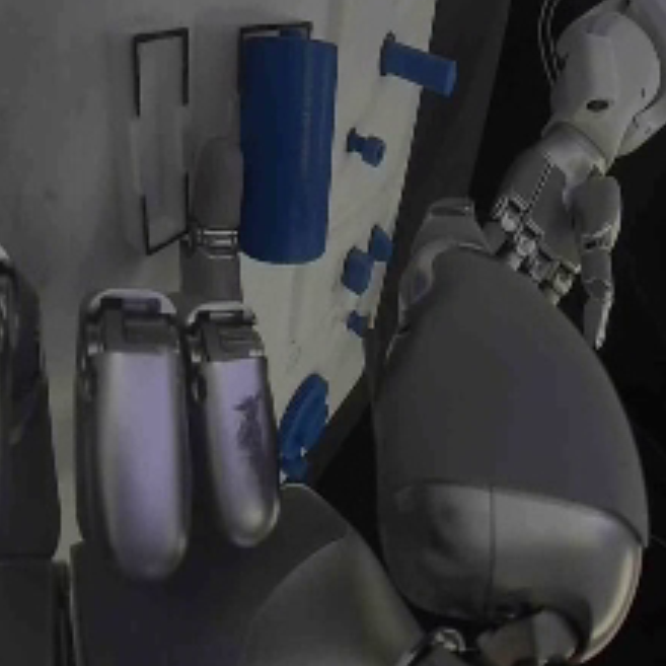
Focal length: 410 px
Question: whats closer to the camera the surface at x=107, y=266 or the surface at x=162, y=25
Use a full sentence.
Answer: The nearer to the camera, of the surface at x=107, y=266 and the surface at x=162, y=25, is the surface at x=162, y=25.

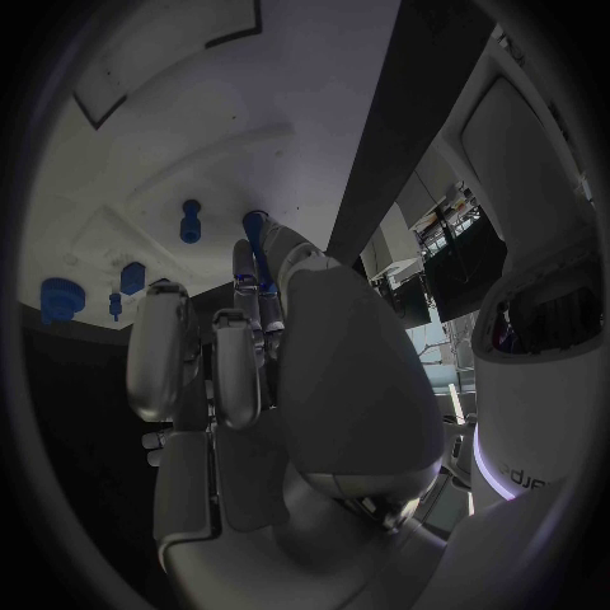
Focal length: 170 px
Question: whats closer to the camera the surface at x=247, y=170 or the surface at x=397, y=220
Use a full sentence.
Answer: The nearer to the camera, of the surface at x=247, y=170 and the surface at x=397, y=220, is the surface at x=247, y=170.

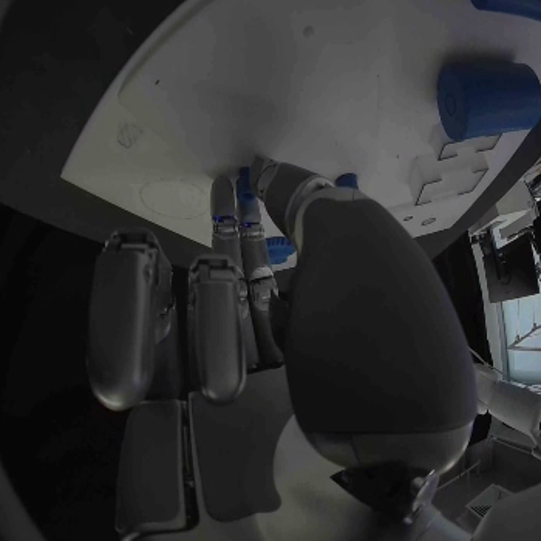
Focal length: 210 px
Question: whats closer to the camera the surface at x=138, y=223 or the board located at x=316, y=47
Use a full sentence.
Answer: The nearer to the camera, of the surface at x=138, y=223 and the board located at x=316, y=47, is the board located at x=316, y=47.

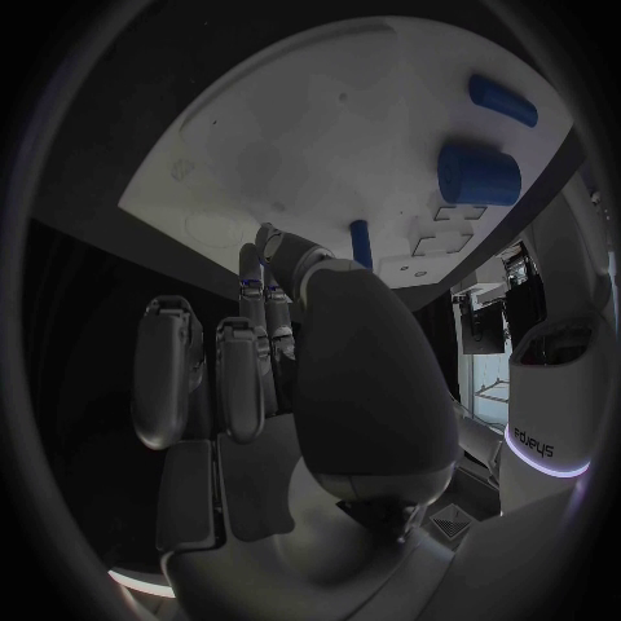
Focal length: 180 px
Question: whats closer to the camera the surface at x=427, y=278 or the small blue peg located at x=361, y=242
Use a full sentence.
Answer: The nearer to the camera, of the surface at x=427, y=278 and the small blue peg located at x=361, y=242, is the small blue peg located at x=361, y=242.

